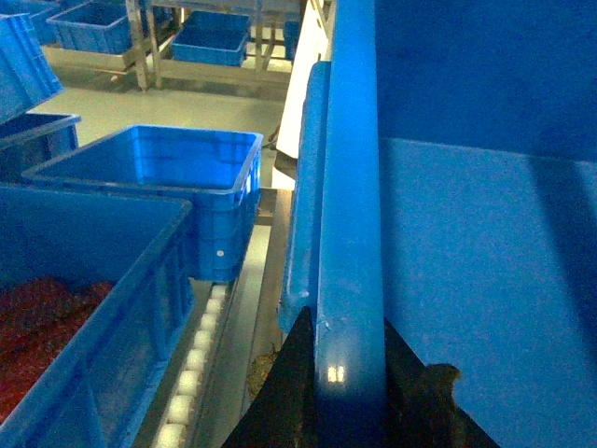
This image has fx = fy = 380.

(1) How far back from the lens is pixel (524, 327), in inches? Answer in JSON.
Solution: {"result_in": 10.4}
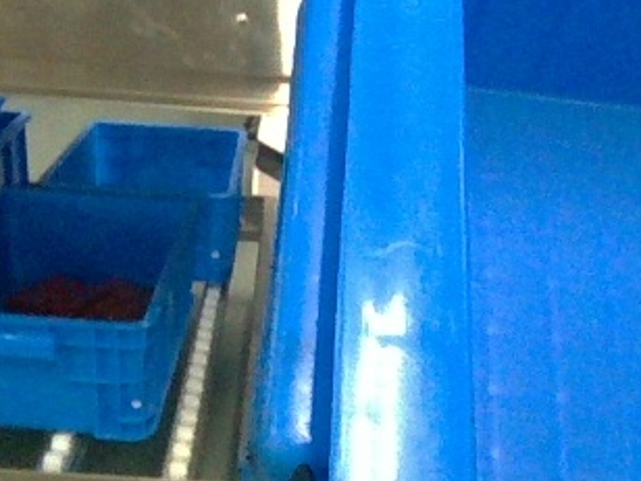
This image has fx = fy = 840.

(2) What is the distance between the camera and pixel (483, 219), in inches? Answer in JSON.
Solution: {"result_in": 11.4}
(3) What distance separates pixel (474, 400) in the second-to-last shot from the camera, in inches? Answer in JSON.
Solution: {"result_in": 9.2}
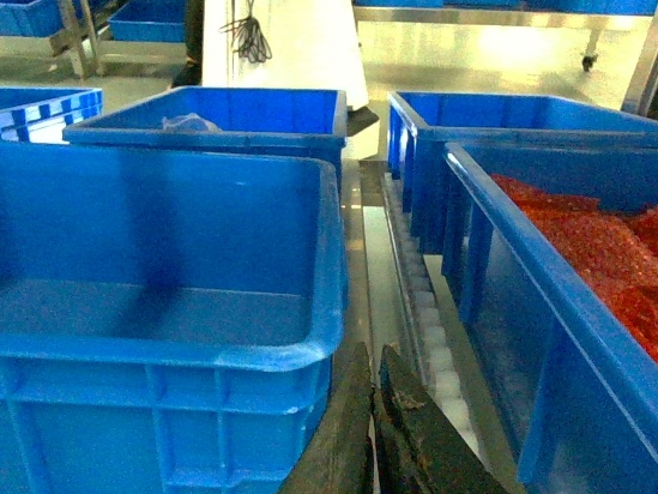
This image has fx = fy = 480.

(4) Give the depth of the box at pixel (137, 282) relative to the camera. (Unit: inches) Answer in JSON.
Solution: {"result_in": 21.4}
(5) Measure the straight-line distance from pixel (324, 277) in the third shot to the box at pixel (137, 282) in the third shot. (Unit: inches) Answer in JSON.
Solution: {"result_in": 13.8}
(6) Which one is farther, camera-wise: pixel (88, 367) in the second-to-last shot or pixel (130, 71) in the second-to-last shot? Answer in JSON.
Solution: {"result": "pixel (88, 367) in the second-to-last shot"}
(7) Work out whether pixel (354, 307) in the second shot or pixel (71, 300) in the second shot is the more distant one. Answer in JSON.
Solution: {"result": "pixel (71, 300) in the second shot"}
